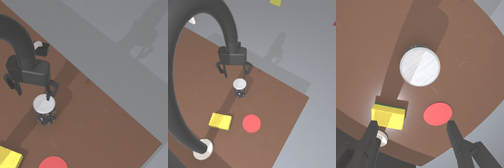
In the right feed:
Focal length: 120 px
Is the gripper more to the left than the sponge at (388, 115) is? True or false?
false

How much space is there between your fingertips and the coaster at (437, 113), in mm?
270 millimeters

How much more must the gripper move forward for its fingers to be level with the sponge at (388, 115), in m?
0.178 meters

